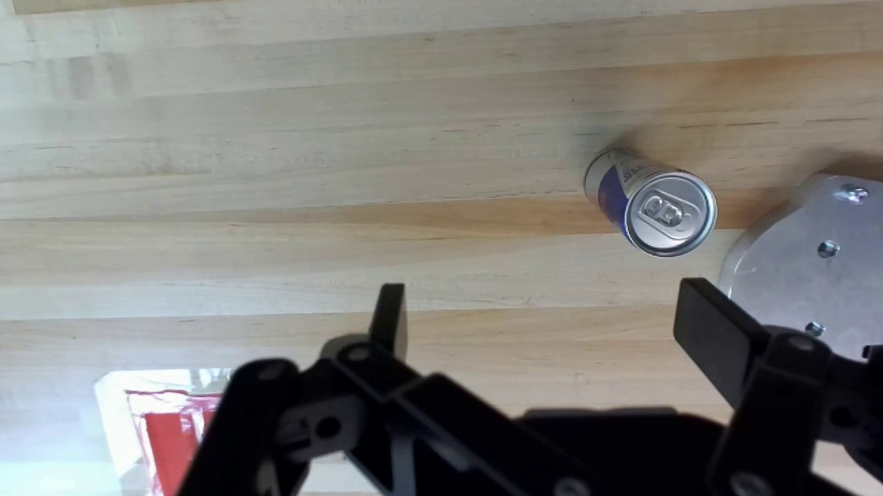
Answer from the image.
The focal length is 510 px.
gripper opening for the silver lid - 49 mm.
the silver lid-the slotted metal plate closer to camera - The silver lid.
